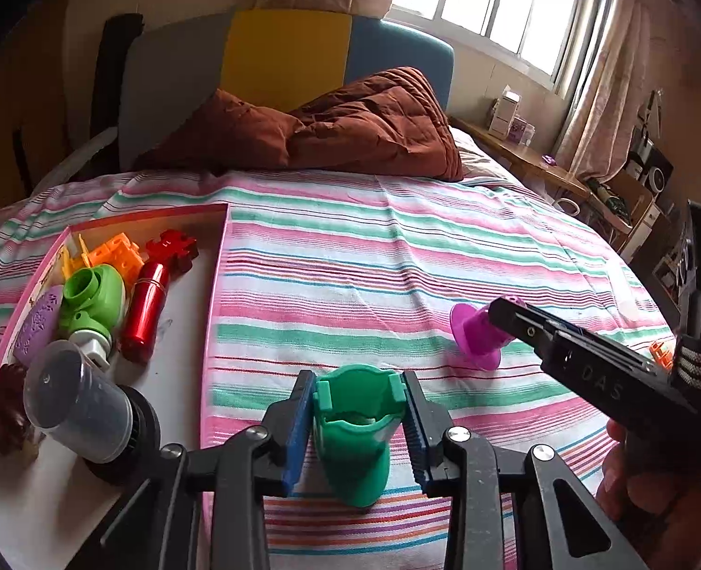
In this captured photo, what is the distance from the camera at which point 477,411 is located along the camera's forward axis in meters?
0.165

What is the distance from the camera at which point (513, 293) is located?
277 mm

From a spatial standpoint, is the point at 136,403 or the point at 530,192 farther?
the point at 530,192

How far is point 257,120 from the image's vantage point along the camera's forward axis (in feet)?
1.038

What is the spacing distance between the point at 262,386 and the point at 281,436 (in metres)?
0.085

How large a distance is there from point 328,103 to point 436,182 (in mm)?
303

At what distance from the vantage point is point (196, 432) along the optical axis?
12.3cm

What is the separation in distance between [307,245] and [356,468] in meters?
0.193

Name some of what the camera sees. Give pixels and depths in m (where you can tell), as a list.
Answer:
- red cylinder [147,303]: 0.150 m
- green cup-shaped toy [356,439]: 0.095 m
- clear jar [81,407]
- pink box [184,342]: 0.160 m
- brown quilt [349,124]: 0.367 m

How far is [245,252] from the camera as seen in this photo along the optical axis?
0.232 metres

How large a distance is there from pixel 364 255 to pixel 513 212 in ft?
1.083

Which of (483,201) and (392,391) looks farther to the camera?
(483,201)

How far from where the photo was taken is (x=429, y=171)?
0.439 meters

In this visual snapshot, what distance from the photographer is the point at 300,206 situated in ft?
1.005

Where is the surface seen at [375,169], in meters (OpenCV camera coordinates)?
(0.035, -0.170, 0.399)

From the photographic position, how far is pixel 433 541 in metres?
0.100

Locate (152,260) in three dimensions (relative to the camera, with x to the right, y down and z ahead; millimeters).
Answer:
(-154, -21, 187)

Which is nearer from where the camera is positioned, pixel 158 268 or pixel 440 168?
pixel 158 268
